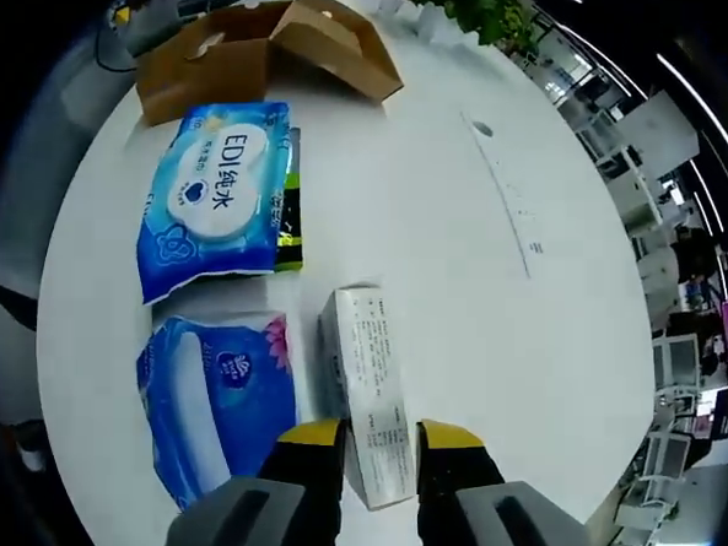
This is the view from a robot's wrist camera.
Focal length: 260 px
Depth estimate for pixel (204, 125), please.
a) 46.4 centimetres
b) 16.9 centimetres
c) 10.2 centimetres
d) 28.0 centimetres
b
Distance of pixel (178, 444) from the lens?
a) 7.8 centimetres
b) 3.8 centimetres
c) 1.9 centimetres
a
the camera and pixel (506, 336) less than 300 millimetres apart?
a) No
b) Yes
b
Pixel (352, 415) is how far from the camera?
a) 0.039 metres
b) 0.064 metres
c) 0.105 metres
c
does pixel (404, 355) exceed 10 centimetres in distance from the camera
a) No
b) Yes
b
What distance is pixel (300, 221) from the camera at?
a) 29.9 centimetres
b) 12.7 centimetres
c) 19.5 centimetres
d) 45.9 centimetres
c
